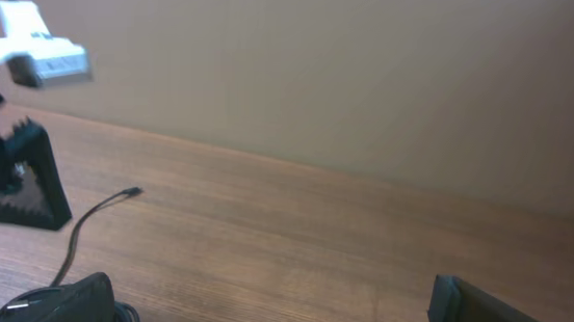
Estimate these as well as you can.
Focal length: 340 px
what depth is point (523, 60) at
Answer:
0.526 metres
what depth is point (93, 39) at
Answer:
0.612 metres
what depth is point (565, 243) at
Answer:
0.518 metres
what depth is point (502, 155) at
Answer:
0.586 metres
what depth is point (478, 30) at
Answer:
0.519 metres
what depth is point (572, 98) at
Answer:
0.536 metres
